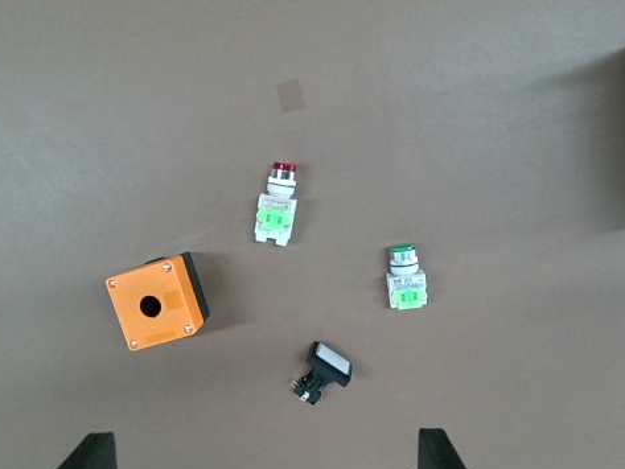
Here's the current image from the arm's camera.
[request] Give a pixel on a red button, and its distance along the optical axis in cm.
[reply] [278, 205], 52 cm
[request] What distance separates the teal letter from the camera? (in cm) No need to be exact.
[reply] No teal letter in view, so I can't say.
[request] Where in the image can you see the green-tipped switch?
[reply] [406, 280]
